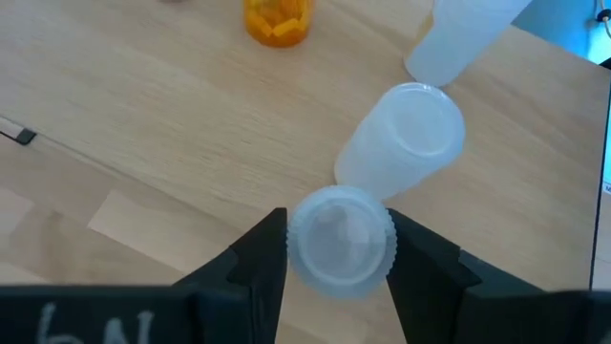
If a banner gradually covered the image from the bottom up, which of the orange bottle at [276, 19] or the translucent medicine bottle at [339, 238] would be hidden first? the translucent medicine bottle
Suppose the image is rotated 180 degrees. Which of the translucent medicine bottle at [339, 238] or the orange bottle at [276, 19] would end up nearer the top edge? the translucent medicine bottle
If the orange bottle at [276, 19] gets picked up only if it is not closer to the camera than the translucent medicine bottle at [339, 238], does the orange bottle at [276, 19] get picked up? yes
